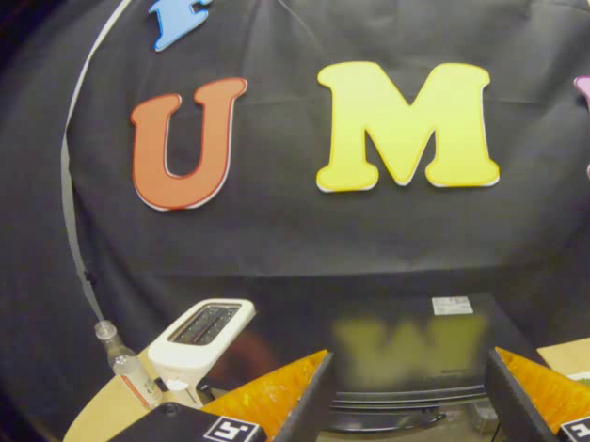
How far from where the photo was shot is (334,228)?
21.58 inches

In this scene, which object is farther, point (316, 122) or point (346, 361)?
point (316, 122)

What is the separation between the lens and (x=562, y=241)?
41.8 cm

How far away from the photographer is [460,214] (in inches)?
18.94

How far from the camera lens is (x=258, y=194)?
58.1cm

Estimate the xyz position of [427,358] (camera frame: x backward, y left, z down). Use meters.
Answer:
(-0.228, -0.110, 0.145)

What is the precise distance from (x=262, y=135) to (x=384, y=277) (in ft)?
1.271

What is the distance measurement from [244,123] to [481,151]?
0.462 metres

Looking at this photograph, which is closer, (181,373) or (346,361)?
(346,361)

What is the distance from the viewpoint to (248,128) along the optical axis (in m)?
0.577

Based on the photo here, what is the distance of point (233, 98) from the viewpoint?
579 mm

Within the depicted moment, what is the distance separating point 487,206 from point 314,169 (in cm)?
32.8

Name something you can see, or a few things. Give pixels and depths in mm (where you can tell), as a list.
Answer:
- clear bottle (124,367)
- white slot toaster (198,344): 373 mm
- dark handle (375,421)
- black toaster oven (452,322): 281 mm

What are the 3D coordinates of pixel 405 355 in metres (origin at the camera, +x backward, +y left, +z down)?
(-0.242, -0.093, 0.144)

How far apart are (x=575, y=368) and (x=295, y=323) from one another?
1.589 feet

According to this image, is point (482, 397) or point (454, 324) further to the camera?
point (454, 324)

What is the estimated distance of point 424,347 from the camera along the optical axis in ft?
0.807

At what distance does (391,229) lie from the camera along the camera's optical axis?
0.519 metres
